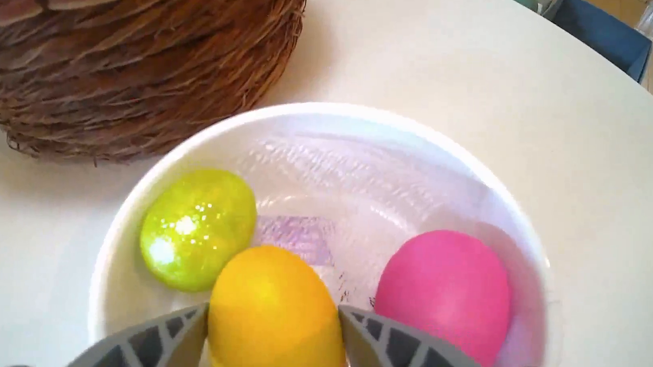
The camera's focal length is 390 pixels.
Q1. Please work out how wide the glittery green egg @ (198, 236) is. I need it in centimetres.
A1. The glittery green egg @ (198, 236): about 4.3 cm.

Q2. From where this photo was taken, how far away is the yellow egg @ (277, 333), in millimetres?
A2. The camera is 105 mm from the yellow egg @ (277, 333).

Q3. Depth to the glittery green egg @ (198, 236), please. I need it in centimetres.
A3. Somewhere near 12.2 cm.

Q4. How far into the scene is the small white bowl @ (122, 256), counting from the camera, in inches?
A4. It's 4.8 in away.

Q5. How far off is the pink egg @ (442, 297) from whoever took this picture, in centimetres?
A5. It's 10.9 cm away.

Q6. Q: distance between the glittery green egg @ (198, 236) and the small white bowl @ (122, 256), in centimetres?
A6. That's roughly 2.5 cm.

